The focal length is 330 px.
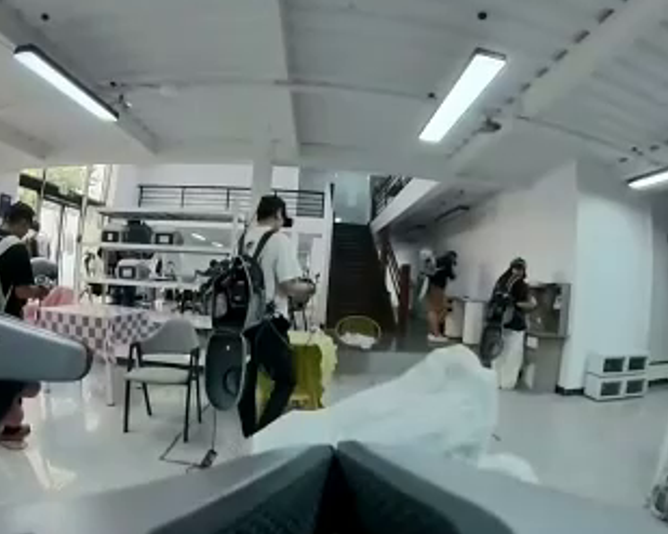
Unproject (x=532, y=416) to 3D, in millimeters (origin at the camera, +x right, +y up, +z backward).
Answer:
(1870, -1383, -2616)

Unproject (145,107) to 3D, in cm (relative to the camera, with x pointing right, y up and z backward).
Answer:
(-196.8, 170.2, -299.6)

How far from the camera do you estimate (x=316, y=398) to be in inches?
95.22

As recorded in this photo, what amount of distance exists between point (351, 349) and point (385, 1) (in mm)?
3443

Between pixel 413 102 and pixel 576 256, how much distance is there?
2439 millimetres

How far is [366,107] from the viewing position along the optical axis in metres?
3.053

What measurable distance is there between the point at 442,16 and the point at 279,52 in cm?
112.4

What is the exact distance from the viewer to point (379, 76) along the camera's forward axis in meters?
2.535

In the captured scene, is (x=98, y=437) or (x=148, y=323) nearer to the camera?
(x=98, y=437)

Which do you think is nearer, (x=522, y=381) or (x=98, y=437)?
(x=98, y=437)

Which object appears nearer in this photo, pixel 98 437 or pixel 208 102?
pixel 98 437

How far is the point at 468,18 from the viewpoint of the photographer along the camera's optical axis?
177.6 centimetres

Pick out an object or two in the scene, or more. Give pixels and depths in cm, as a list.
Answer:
- white wrapping (422, 398): 11.8 cm

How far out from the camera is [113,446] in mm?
1747

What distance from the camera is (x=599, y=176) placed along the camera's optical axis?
127.25 inches

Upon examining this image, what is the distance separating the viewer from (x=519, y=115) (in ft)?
8.296

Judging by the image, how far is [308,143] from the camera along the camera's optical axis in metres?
3.963

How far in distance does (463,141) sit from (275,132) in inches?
84.18
